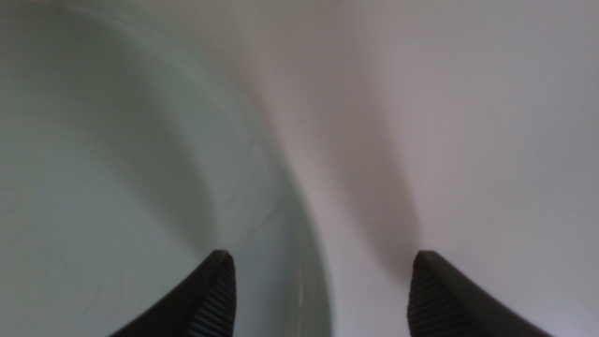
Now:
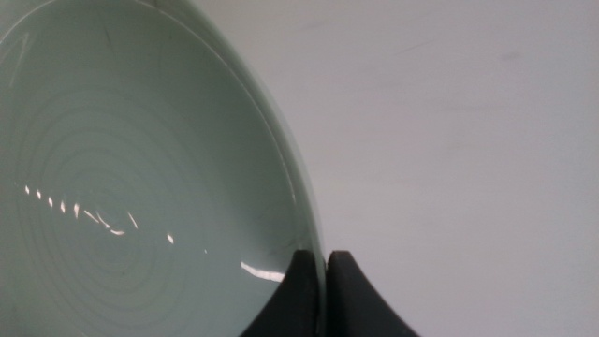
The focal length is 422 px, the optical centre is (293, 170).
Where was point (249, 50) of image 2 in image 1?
out of view
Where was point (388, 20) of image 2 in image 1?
out of view
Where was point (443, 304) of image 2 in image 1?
out of view
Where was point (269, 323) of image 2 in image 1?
on the gripper
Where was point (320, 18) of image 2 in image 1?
out of view
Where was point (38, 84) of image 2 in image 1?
out of view
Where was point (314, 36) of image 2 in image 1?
out of view
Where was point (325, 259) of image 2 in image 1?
on the gripper
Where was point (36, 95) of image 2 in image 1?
out of view
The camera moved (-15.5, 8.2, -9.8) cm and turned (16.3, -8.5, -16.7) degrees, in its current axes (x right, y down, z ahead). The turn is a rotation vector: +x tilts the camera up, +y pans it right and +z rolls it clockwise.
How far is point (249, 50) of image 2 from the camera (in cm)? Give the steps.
Match in image 1: out of view, so can't triangulate
Depth ≈ 27.7 cm
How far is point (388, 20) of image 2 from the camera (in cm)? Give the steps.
Match in image 1: out of view, so can't triangulate
Depth ≈ 24.9 cm
